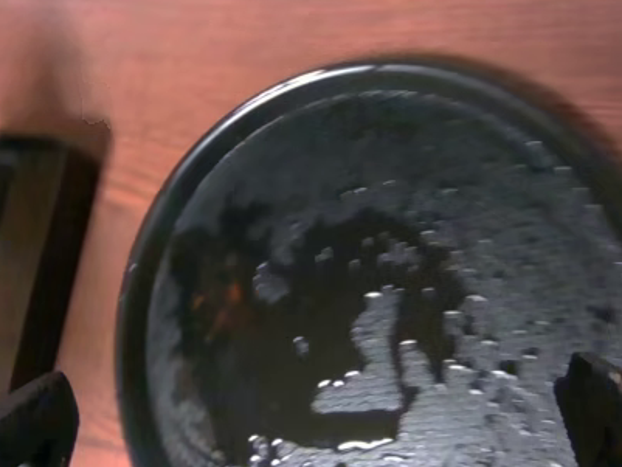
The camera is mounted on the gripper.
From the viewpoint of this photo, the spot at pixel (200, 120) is 42 cm away.
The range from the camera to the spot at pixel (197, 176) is 39 cm.
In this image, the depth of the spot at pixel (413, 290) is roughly 31 cm.
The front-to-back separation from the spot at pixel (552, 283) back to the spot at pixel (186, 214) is 11 cm.
